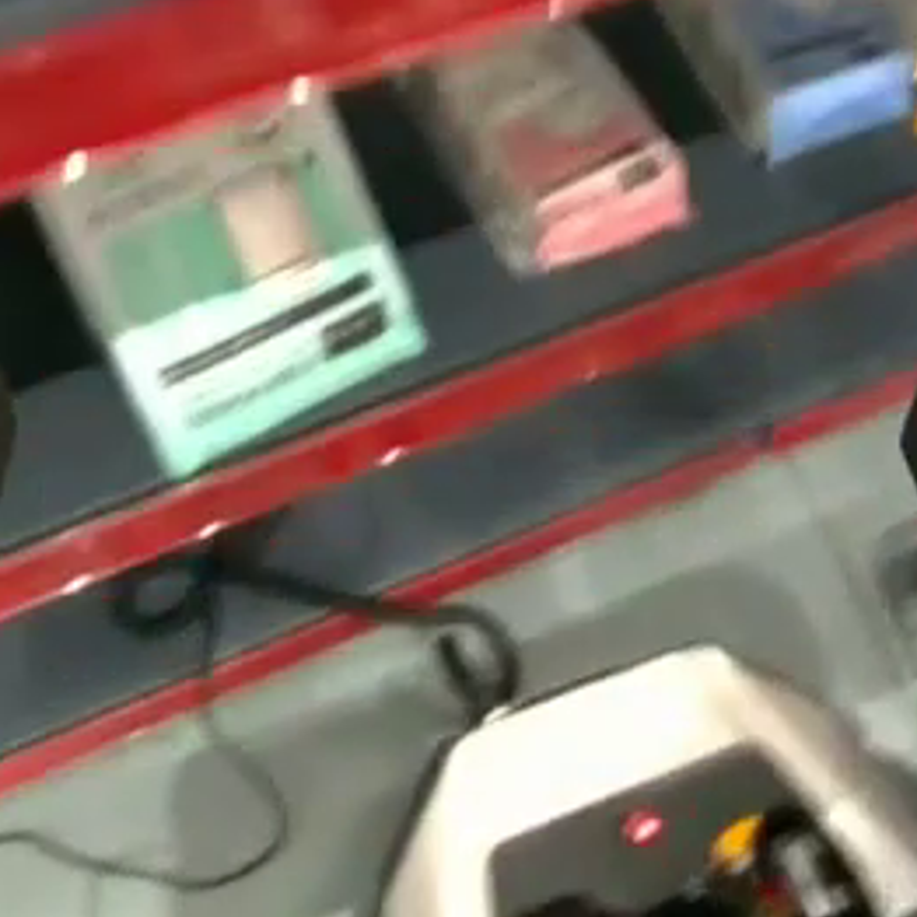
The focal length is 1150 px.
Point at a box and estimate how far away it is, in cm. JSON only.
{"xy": [215, 232], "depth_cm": 64.3}
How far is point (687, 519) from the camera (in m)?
1.22
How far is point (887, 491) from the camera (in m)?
1.26
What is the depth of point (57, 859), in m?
1.04
